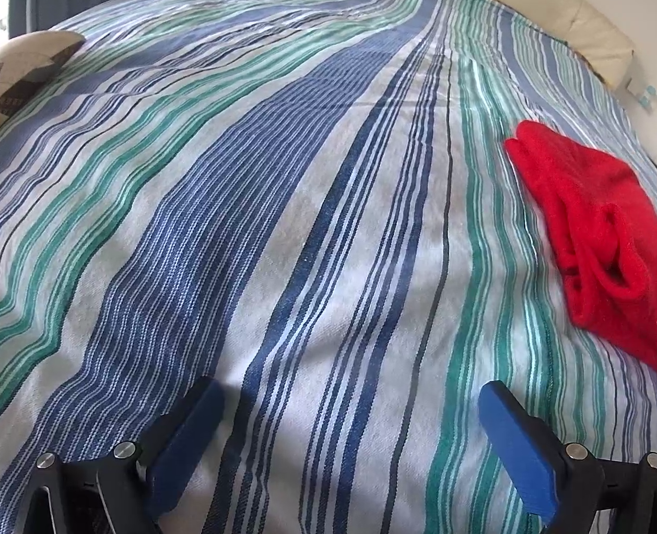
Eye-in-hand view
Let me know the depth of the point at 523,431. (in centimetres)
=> 7.1 centimetres
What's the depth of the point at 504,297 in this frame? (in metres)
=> 0.137 metres
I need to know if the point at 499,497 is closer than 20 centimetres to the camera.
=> Yes
